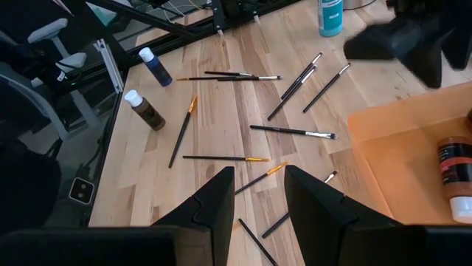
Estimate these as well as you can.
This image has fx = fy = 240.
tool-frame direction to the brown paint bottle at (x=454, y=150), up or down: Down
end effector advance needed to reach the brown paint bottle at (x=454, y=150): 0.17 m
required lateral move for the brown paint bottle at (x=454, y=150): Right
